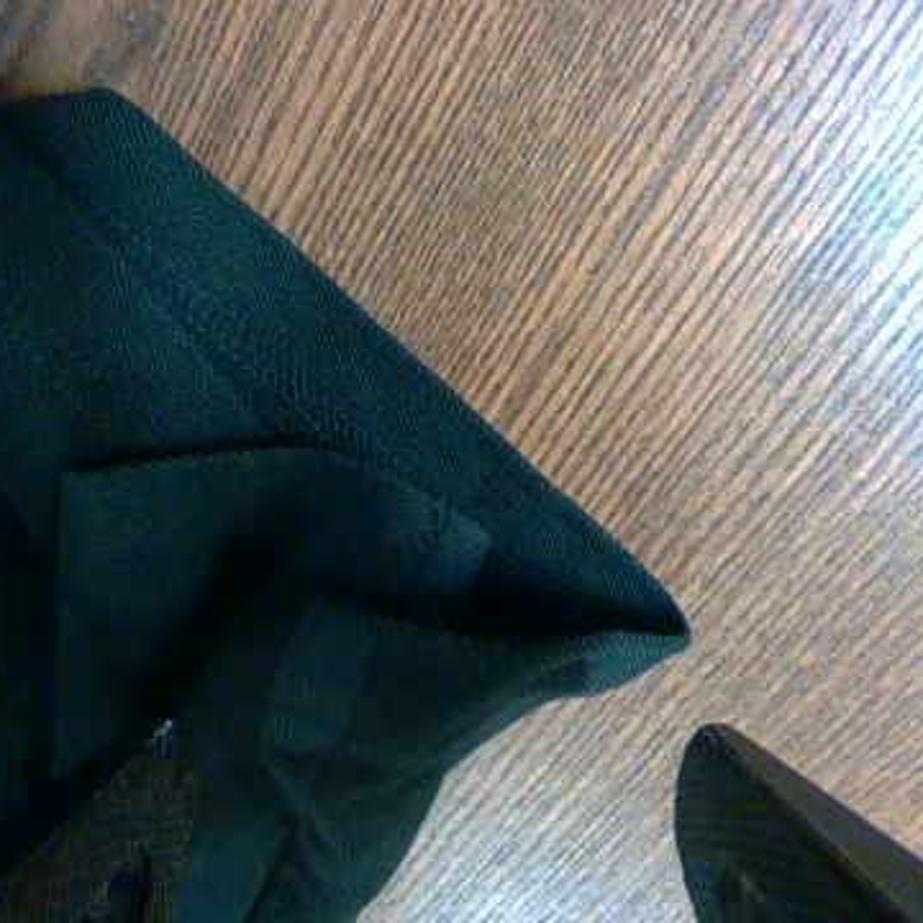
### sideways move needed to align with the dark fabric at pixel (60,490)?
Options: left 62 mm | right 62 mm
left 62 mm

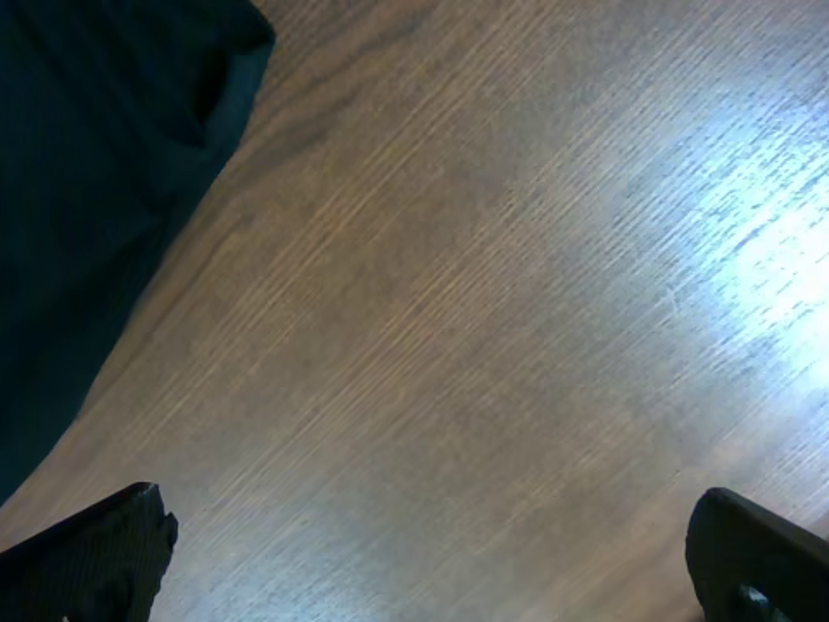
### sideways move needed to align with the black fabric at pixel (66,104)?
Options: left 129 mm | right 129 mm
left 129 mm

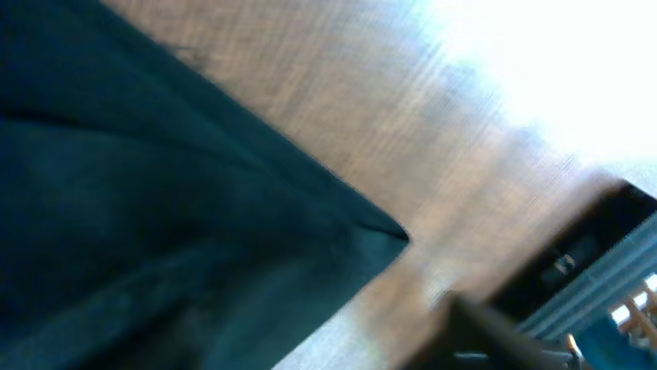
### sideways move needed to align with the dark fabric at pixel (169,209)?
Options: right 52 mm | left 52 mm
left 52 mm

